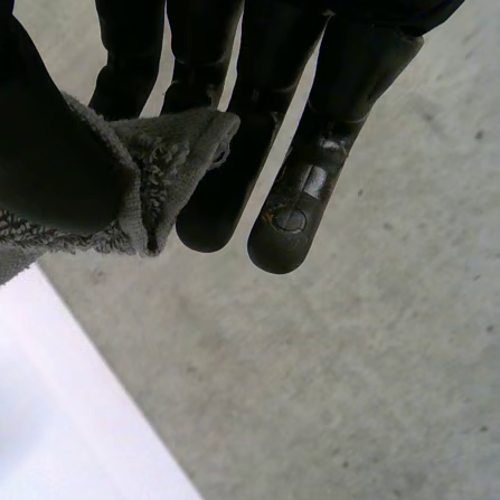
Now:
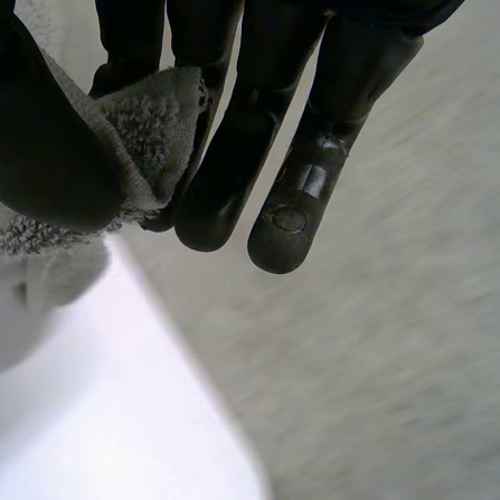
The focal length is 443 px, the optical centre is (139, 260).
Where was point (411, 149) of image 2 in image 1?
[319, 230]
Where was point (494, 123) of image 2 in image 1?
[380, 209]
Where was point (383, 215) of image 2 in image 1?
[303, 285]
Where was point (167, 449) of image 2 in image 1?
out of view
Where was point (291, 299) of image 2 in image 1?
[233, 361]
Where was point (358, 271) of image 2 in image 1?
[287, 334]
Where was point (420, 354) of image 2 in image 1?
[345, 403]
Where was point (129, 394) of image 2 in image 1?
[94, 467]
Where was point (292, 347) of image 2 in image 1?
[237, 405]
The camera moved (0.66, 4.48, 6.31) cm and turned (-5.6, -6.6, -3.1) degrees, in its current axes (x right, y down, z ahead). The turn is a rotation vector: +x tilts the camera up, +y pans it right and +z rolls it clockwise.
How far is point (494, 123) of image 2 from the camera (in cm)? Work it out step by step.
Match in image 1: (380, 209)
Lens distortion: too large to triangulate
Depth ≈ 46.9 cm
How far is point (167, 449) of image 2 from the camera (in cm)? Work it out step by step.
Match in image 1: out of view, so can't triangulate
Depth ≈ 45.7 cm
